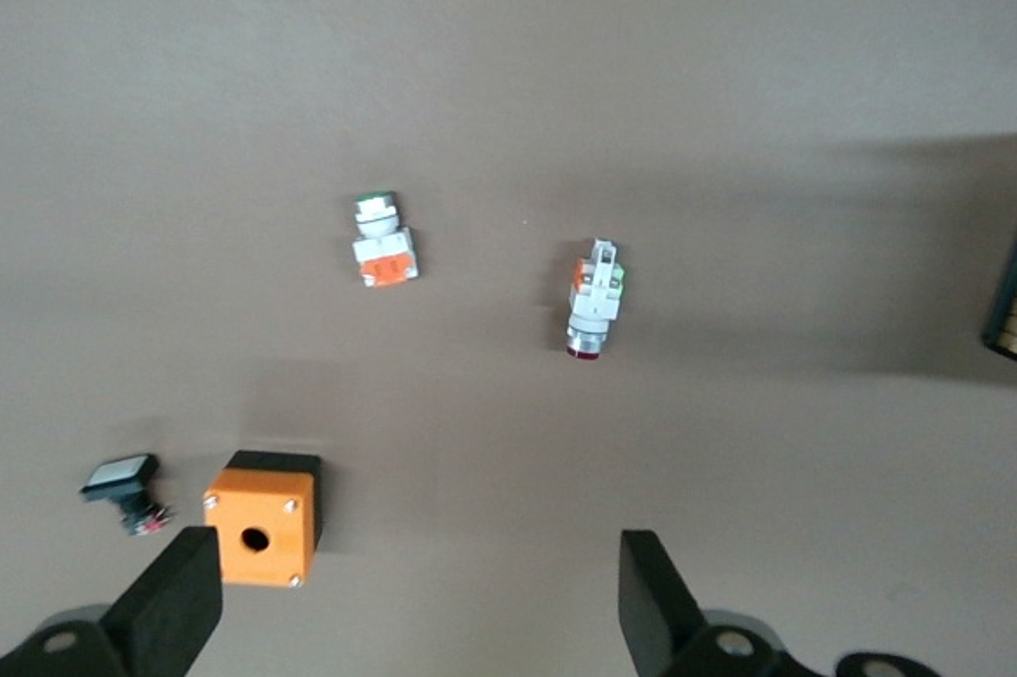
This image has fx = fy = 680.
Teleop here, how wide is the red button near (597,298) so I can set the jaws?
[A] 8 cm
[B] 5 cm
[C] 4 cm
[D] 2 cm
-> C
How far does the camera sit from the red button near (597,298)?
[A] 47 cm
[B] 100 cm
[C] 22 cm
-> A
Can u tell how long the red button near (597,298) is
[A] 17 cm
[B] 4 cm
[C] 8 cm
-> C
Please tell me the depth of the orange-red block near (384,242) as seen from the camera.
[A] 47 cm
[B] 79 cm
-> A
